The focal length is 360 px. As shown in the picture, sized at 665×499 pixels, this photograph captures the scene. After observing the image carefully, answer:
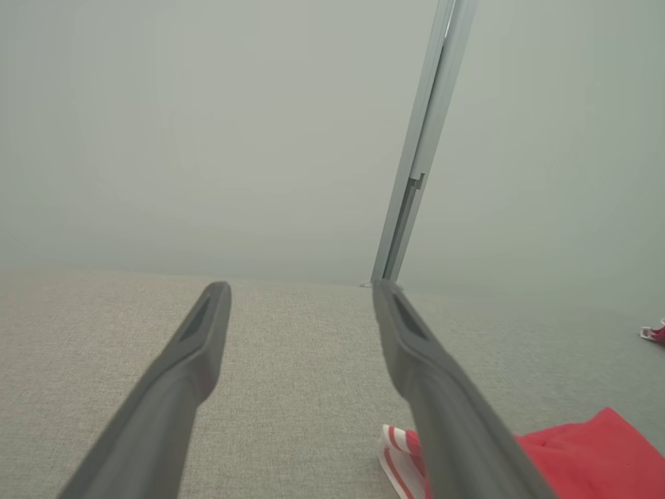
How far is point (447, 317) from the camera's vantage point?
1.501ft

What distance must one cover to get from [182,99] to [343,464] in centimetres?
62.2

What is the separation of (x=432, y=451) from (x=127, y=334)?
32.8cm

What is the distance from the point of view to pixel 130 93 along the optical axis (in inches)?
23.26

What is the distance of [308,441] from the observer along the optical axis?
0.241m

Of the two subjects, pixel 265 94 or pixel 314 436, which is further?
pixel 265 94

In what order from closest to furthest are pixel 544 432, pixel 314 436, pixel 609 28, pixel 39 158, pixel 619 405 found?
pixel 314 436 < pixel 544 432 < pixel 619 405 < pixel 39 158 < pixel 609 28

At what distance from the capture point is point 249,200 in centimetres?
70.6

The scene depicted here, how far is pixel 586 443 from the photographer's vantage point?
0.253 metres

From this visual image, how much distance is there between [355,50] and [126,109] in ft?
1.372

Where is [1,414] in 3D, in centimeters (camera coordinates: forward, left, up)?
(21.4, 22.6, -11.2)

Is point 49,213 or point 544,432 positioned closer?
point 544,432

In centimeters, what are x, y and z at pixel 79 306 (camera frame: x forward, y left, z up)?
(34.6, 26.3, -5.9)

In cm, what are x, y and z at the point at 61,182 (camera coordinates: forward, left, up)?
(61.4, 49.5, 12.3)

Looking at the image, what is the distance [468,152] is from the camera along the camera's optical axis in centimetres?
78.4

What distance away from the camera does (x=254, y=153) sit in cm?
67.7

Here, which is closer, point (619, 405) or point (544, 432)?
point (544, 432)

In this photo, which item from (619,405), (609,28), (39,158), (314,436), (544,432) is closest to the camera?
(314,436)

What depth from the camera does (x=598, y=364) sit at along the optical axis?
422mm

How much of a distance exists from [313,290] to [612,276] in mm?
915

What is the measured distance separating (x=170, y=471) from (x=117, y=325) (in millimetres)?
322

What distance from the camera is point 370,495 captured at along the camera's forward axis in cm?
21.5

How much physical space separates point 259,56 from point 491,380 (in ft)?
1.991
